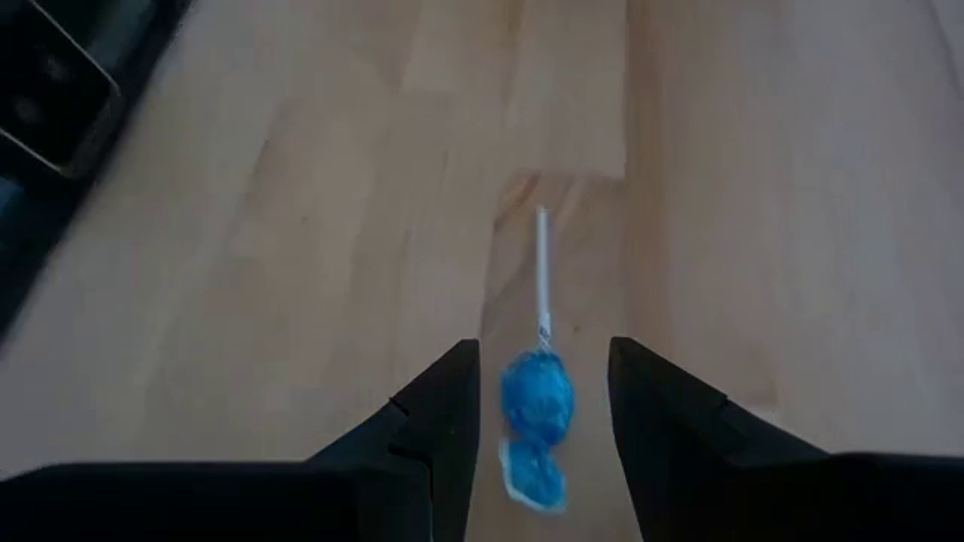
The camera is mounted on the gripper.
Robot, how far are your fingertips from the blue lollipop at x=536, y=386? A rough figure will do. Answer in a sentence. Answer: The distance separating the blue lollipop at x=536, y=386 from the fingertips is 3 centimetres.
